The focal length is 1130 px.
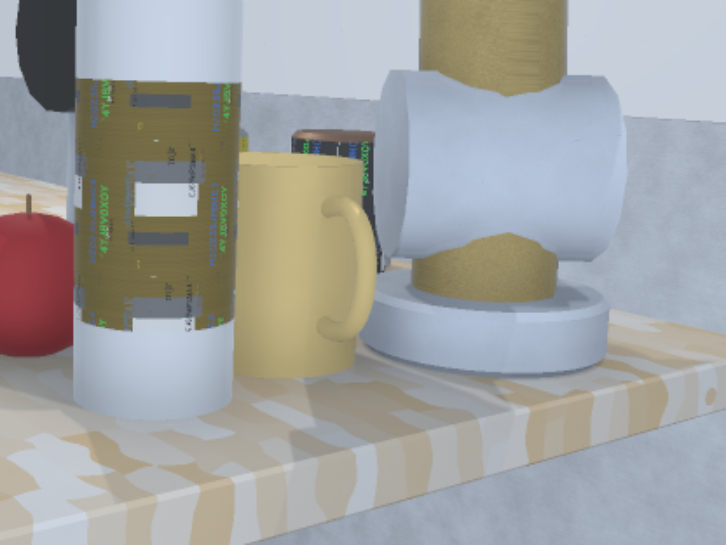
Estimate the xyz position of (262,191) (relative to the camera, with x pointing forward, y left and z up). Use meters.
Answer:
(0.560, 0.050, 0.041)

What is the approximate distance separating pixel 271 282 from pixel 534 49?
7.49 inches

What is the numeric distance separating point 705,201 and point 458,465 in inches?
27.21

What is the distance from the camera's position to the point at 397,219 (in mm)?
617

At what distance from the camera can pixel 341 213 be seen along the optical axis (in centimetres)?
55.7

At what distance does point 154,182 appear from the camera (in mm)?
480

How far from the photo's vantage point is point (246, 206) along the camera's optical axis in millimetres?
563

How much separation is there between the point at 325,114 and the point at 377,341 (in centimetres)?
93.9

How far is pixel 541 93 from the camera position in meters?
0.612

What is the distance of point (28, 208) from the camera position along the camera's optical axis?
580 millimetres

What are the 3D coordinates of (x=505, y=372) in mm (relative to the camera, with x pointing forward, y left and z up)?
(599, -73, -52)

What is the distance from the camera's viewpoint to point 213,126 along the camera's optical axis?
48.8 cm

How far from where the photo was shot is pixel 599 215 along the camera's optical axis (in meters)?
0.613
